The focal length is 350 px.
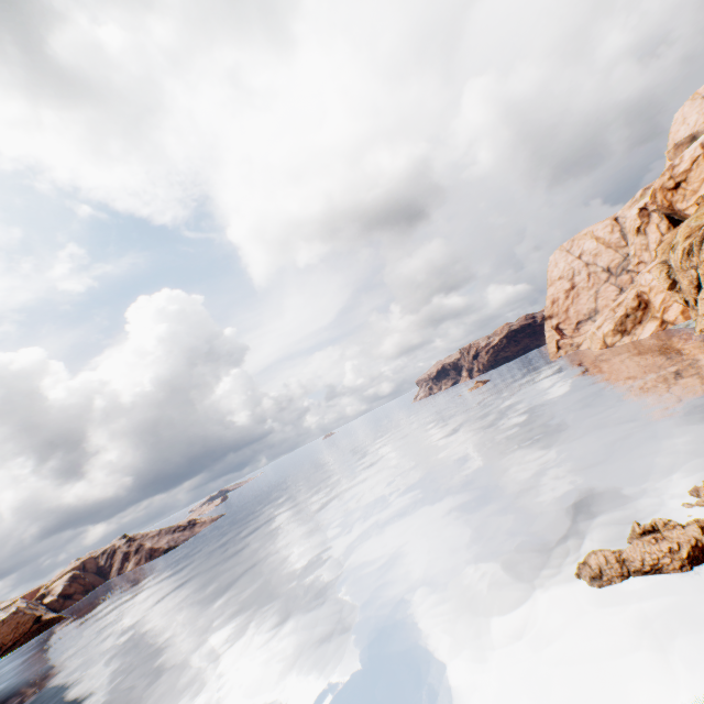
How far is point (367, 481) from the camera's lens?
208 ft

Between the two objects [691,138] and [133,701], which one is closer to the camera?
[133,701]

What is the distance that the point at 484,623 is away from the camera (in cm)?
1775

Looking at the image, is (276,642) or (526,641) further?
(276,642)

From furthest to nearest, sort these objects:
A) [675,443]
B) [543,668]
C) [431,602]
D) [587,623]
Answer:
[675,443] → [431,602] → [587,623] → [543,668]

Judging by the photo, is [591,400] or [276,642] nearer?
[276,642]

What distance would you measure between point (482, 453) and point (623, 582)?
2977 centimetres

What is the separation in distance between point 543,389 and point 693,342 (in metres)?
22.0

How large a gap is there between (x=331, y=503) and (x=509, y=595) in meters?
45.6

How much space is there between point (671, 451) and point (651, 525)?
1019 centimetres

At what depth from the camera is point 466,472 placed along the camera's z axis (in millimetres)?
41250

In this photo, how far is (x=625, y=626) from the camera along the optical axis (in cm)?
1399

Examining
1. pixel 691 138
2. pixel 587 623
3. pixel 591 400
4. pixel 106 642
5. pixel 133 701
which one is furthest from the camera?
pixel 691 138

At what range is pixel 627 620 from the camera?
46.5 ft

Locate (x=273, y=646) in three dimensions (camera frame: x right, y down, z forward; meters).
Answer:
(-5.72, 21.39, 25.59)

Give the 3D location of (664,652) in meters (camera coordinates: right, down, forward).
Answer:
(10.99, 10.56, 12.36)

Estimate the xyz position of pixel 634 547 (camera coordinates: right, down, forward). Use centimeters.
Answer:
(1338, 926, 1669)

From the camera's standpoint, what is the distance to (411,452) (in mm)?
68562

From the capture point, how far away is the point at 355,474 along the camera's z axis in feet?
248

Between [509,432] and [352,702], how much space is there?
38411 millimetres

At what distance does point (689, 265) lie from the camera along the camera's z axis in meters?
50.8

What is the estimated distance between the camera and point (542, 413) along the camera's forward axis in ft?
163

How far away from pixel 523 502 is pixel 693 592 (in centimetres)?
1408
